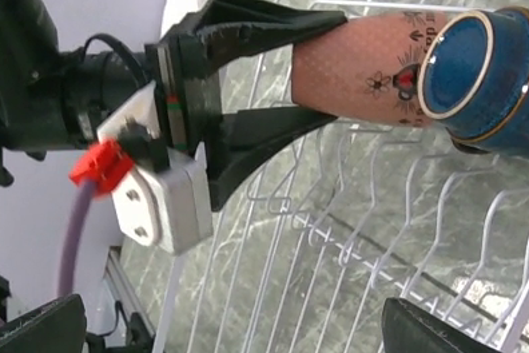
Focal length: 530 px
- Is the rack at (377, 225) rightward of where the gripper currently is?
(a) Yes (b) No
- a
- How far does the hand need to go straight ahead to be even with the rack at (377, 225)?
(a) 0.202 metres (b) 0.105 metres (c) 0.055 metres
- a
